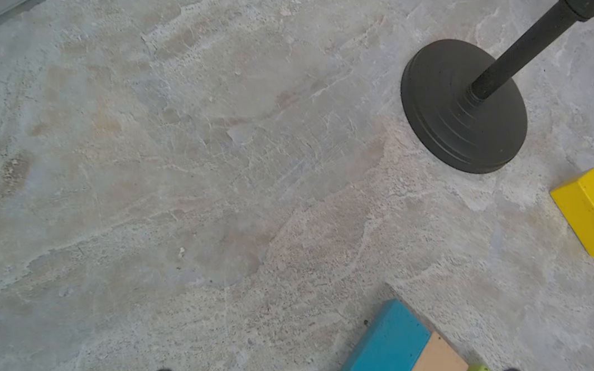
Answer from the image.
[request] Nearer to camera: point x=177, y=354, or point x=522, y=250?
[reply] point x=177, y=354
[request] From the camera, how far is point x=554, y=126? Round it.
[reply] about 31 centimetres
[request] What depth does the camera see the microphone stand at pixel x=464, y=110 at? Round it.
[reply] about 27 centimetres
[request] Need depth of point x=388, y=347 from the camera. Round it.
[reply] about 21 centimetres
